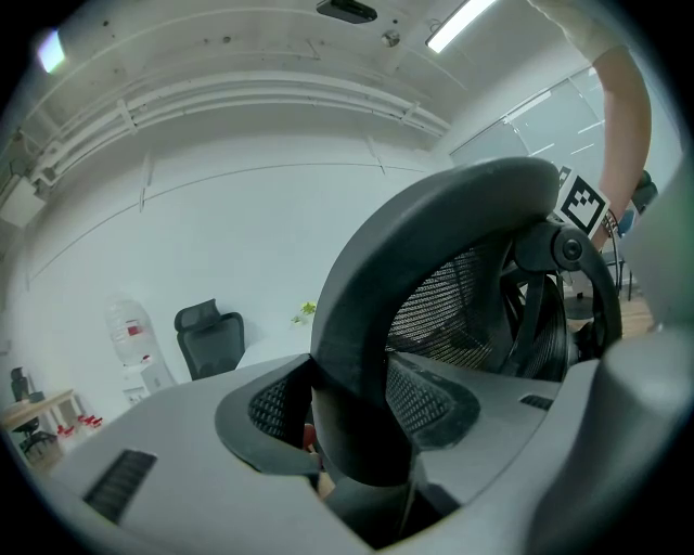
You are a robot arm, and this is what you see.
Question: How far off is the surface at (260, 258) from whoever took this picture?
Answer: 130.4 centimetres.

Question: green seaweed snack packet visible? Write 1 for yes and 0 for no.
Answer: 0

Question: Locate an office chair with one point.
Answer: (434, 239)

